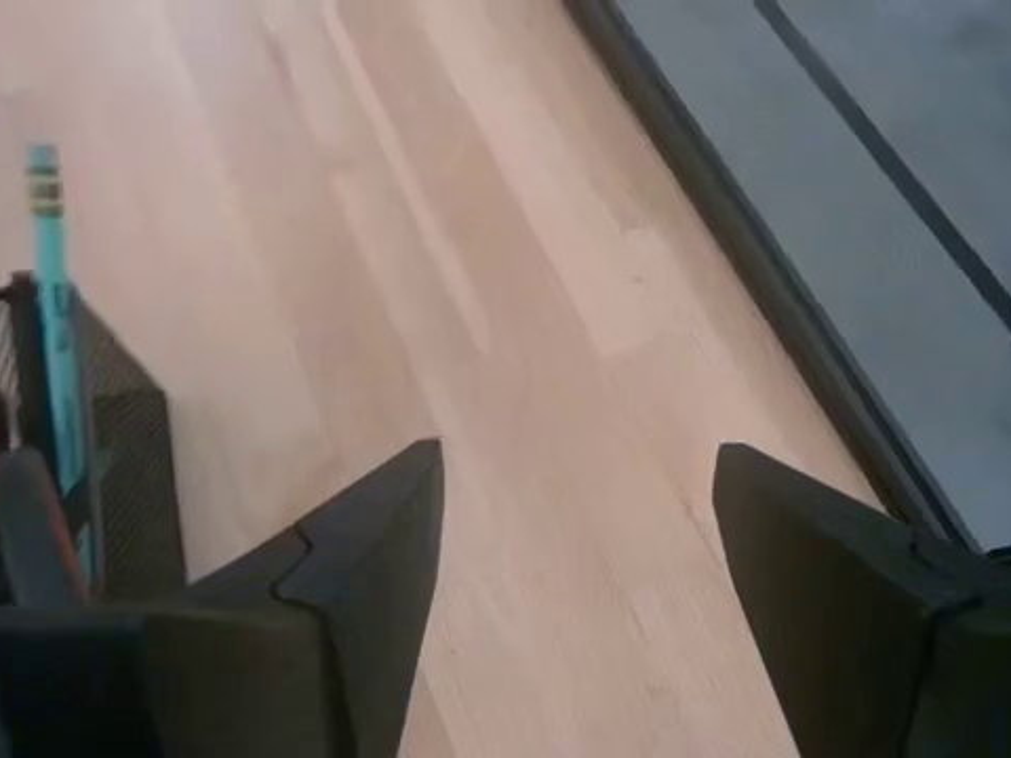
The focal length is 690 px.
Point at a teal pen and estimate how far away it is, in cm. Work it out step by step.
Pixel: (51, 316)
Endpoints: (40, 143), (75, 490)
Apparent size = √((75 − 40)² + (490 − 143)²) = 349 px
Actual size ≈ 10.5 cm
Distance = focal length × actual size ÷ apparent size = 690 × 10.5 ÷ 349 = 20.8 cm
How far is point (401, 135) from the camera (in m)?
0.393
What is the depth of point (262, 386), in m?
0.319
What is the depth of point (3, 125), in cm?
35.2
